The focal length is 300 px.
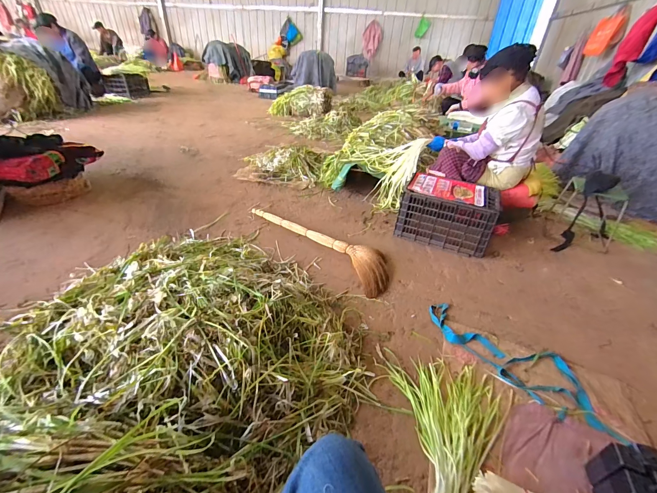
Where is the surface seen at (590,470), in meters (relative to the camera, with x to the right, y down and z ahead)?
(0.669, 0.572, 0.771)

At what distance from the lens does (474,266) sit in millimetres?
1487

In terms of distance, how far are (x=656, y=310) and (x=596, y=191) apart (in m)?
0.63

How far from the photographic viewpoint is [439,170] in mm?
1699

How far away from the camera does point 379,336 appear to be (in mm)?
1093

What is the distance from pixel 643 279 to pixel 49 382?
2.36m

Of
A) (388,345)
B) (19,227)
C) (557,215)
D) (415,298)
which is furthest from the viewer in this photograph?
(557,215)

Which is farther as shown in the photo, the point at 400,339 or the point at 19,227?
the point at 19,227

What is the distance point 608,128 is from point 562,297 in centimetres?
159.4

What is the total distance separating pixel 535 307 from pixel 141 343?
144.2 centimetres

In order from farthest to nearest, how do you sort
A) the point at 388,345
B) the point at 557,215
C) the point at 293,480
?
the point at 557,215 → the point at 388,345 → the point at 293,480

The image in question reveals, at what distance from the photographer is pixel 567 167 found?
2.30 metres

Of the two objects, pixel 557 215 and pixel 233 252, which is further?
pixel 557 215

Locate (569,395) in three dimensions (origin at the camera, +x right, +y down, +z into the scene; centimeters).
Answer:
(74.8, 46.1, 93.8)

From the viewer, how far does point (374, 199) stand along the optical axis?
194.8 centimetres

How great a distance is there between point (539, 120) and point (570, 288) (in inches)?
32.04

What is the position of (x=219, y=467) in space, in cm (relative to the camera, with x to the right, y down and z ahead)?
(-22.4, 45.4, 61.9)

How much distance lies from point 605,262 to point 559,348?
0.80 meters

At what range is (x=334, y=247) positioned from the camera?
4.902 ft

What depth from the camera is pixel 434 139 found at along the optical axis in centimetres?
183.6

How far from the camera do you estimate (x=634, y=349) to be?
1131 millimetres

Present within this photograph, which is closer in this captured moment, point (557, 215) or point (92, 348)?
point (92, 348)

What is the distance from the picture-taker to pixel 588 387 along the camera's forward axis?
972 mm
